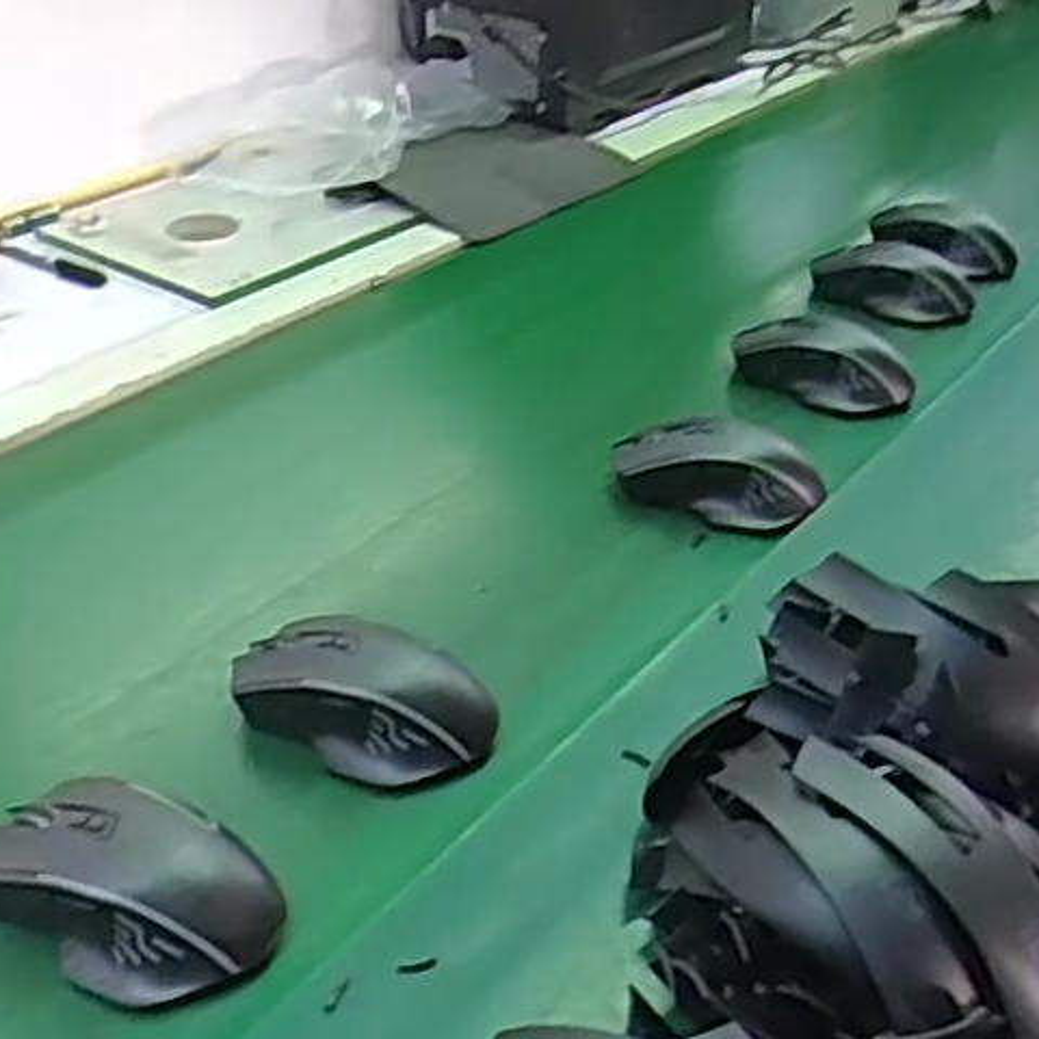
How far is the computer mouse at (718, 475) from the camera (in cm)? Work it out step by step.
Opposite edges: (616, 442), (821, 504)
Actual size ≈ 11.9 cm
Size in the image = √((821 - 616)² + (504 - 442)²) = 214 px
Focal length ≈ 1300 px
Distance from the camera = focal length · actual size / size in the image = 1300 · 11.9 / 214 = 72.3 cm
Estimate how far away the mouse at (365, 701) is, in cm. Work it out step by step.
Opposite edges: (251, 644), (486, 761)
Actual size ≈ 11.4 cm
Size in the image = √((486 - 251)² + (761 - 644)²) = 263 px
Distance from the camera = focal length · actual size / size in the image = 1300 · 11.4 / 263 = 56.3 cm
